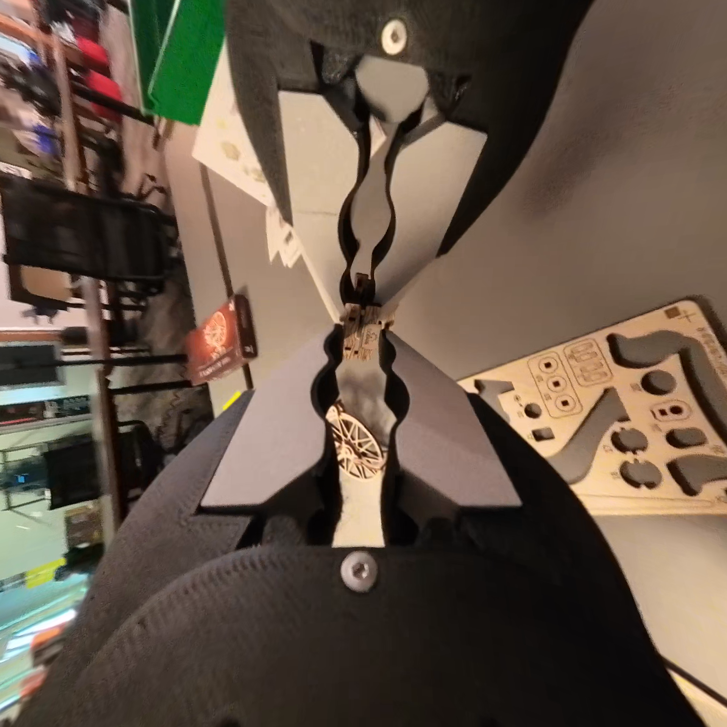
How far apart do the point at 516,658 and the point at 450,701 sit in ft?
0.04

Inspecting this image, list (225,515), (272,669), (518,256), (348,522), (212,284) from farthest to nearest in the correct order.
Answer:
1. (212,284)
2. (348,522)
3. (518,256)
4. (225,515)
5. (272,669)

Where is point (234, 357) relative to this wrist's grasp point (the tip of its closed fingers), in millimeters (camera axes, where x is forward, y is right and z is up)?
(276, -181, -6)

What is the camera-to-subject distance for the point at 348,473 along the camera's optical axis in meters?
0.28

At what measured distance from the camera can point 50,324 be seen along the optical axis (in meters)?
4.68

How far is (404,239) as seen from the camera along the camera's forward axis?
0.12 metres

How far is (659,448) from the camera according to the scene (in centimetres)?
14.4

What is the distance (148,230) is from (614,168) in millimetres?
2306

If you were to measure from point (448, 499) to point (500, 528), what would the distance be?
0.42 inches

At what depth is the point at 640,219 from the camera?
0.14 meters

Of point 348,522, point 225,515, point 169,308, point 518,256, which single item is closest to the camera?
point 225,515

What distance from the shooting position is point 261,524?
0.204 feet

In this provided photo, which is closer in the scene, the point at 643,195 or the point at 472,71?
the point at 472,71

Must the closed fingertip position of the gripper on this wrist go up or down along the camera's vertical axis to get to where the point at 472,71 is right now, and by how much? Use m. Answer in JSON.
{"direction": "up", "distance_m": 0.060}

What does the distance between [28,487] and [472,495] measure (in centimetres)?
670.1

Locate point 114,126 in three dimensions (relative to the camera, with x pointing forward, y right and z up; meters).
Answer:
(4.212, -3.438, 3.271)

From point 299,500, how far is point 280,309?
332 mm

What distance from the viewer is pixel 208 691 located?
39 millimetres

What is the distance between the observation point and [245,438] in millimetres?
79

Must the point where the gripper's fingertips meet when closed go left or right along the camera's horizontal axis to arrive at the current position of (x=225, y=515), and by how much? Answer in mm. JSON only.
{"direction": "left", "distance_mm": 28}

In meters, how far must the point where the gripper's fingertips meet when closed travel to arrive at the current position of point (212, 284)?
0.46

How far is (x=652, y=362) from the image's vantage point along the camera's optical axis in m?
0.14

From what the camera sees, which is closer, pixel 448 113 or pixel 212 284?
pixel 448 113

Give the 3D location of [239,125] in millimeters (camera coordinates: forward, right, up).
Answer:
(299, -121, 233)

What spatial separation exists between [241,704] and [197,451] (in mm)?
50

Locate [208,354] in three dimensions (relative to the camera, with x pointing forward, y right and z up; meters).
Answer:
(0.498, -0.252, 0.015)

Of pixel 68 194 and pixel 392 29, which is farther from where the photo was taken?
pixel 68 194
